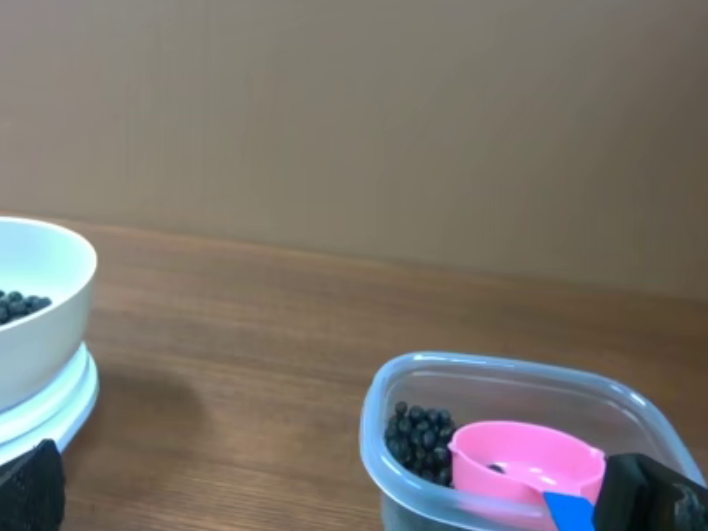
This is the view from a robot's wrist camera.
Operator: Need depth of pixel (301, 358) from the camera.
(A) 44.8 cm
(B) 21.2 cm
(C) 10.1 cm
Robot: A
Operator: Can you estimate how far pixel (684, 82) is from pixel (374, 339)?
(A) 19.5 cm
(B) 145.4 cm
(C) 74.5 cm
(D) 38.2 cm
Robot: D
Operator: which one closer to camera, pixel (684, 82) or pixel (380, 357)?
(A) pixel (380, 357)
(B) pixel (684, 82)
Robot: A
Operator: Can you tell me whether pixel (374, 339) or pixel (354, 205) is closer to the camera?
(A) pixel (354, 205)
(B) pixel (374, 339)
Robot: B
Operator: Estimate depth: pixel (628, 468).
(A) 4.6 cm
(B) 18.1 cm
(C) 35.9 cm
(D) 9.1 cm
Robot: D
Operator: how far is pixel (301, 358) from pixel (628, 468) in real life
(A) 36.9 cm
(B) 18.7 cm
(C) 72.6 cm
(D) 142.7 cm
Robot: A
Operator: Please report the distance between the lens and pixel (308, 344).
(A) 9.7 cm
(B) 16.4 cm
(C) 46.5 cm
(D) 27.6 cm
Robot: C
